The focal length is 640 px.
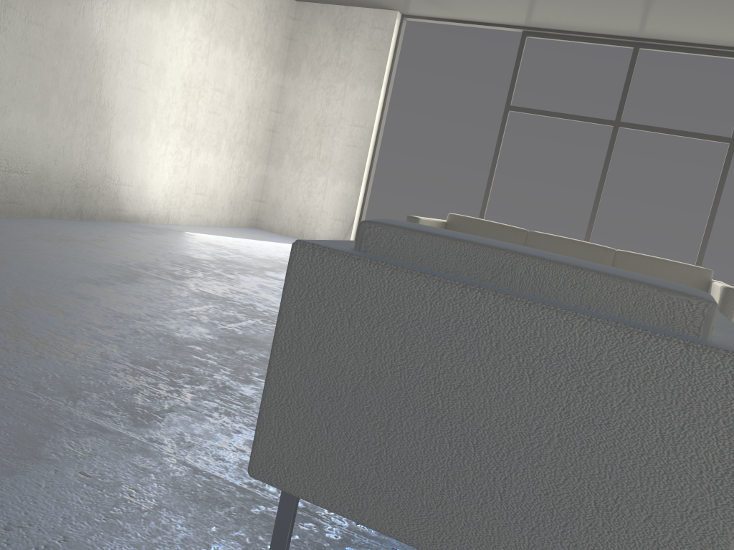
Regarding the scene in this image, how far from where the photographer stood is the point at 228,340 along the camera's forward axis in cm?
253

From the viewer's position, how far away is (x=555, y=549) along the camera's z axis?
0.93m

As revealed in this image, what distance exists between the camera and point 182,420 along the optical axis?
170 centimetres

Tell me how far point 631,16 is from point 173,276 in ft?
13.8

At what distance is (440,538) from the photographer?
100 cm

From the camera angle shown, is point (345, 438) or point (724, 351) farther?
point (345, 438)

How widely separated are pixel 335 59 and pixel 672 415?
20.9 feet

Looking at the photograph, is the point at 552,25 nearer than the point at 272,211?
Yes

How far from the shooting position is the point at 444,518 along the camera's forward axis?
39.3 inches

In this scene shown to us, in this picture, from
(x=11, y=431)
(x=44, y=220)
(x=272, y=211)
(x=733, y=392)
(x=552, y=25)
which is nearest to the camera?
(x=733, y=392)

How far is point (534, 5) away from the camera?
5395 mm

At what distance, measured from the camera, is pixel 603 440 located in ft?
2.95

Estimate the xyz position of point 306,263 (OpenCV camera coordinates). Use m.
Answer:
(-0.10, -0.02, 1.07)

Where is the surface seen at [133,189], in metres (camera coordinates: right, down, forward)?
(-1.97, -0.72, 5.37)

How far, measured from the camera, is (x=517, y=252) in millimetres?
1006

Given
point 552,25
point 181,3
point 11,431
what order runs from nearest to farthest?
1. point 11,431
2. point 181,3
3. point 552,25

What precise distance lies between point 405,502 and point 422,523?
41 mm

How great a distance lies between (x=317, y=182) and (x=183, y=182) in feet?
4.92

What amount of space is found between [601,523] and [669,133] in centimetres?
553

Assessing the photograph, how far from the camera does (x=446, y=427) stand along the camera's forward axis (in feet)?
3.25

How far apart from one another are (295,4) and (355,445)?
6.67 metres

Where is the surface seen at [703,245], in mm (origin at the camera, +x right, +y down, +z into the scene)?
(2953, -261, 5577)

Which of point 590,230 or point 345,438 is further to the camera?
point 590,230
